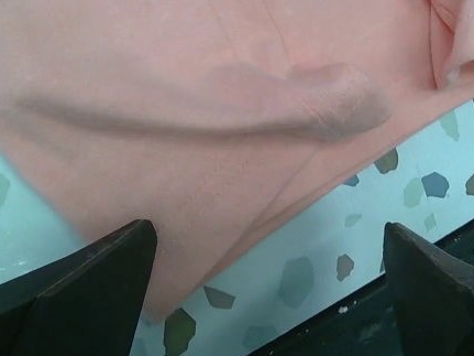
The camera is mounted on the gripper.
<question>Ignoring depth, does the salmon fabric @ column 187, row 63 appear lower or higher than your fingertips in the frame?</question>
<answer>The salmon fabric @ column 187, row 63 is higher in the frame.</answer>
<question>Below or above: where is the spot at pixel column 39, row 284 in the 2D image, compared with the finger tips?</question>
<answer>In the 2D image, the spot at pixel column 39, row 284 is below the finger tips.</answer>
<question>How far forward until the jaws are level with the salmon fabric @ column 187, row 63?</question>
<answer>0.052 m.</answer>
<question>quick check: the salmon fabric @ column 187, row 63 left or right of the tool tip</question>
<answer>Left, no doubt.</answer>
